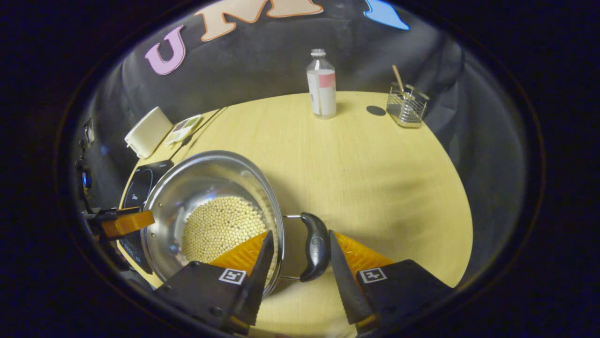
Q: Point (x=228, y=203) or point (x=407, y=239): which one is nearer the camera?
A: point (x=407, y=239)
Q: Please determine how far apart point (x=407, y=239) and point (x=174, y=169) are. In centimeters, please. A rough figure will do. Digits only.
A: 40
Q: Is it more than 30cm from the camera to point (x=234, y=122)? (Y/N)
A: Y
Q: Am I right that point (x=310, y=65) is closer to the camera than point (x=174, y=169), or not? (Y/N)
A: N
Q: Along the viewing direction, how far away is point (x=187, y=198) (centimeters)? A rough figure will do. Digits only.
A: 23
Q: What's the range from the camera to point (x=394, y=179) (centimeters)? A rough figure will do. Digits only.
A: 22
